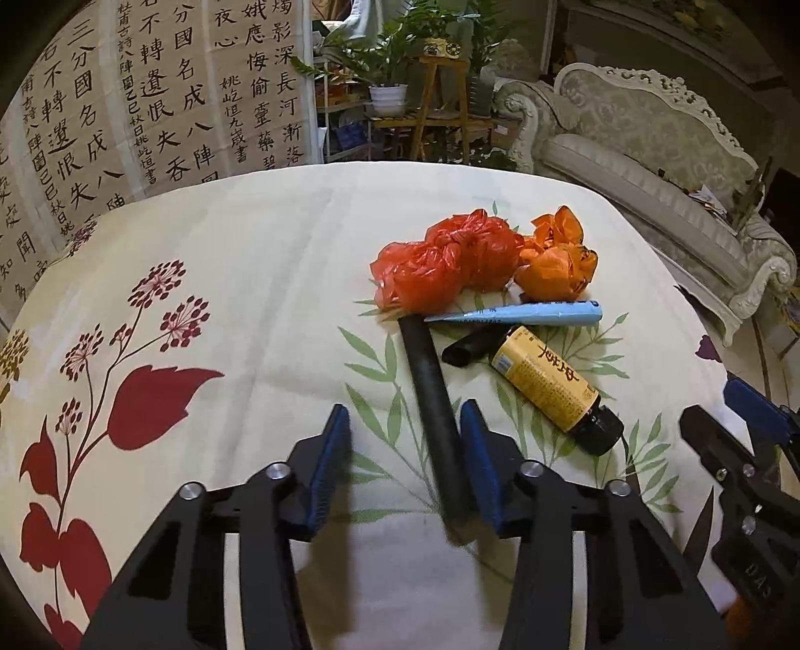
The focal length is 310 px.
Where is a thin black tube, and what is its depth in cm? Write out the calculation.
Pixel: (440, 429)
Endpoints: (422, 421), (453, 414)
Size in pixels = √((453 − 422)² + (421 − 414)²) = 32 px
True size ≈ 1.3 cm
Distance = focal length × true size ÷ size in pixels = 310 × 1.3 ÷ 32 = 12.6 cm
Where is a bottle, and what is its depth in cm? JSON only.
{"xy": [523, 359], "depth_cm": 12.3}
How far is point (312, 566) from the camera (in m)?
0.086
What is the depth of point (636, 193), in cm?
100.5
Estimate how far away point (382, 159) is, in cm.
142.6
